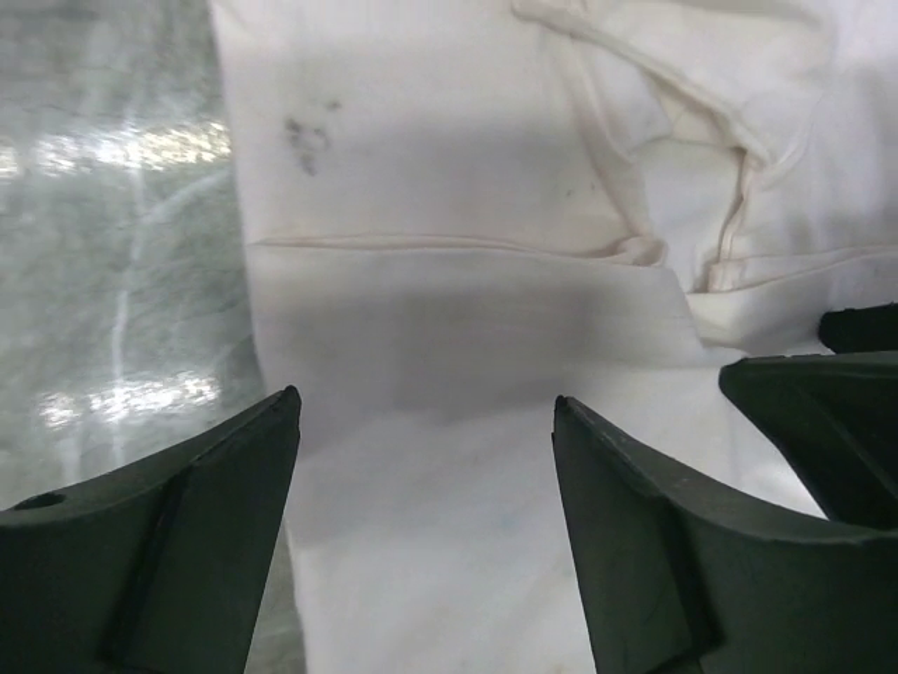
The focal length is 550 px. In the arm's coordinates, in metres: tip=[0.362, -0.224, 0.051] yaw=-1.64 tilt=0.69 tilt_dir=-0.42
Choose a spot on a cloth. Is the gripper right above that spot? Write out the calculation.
Cloth: pixel (515, 204)
Going straight down, the gripper lands at: (398, 366)
Offset right in the image ≈ 0.039 m
Offset up in the image ≈ 0.053 m
Image right, in the arm's axes = (cos(yaw), sin(yaw)) = (cos(-1.64), sin(-1.64)) = (-0.069, -0.998)
Image up, in the arm's axes = (-sin(yaw), cos(yaw)) = (0.998, -0.069)
Move = offset right × image right + offset up × image up = 0.039 × (-0.069, -0.998) + 0.053 × (0.998, -0.069) = (0.050, -0.043) m
Target = tip + move = (0.362, -0.224) + (0.050, -0.043) = (0.412, -0.267) m
Length of the move = √(0.050² + (-0.043)²) = 0.066 m
Lined up (within 0.02 m)? 0.066 ≥ 0.02, so no
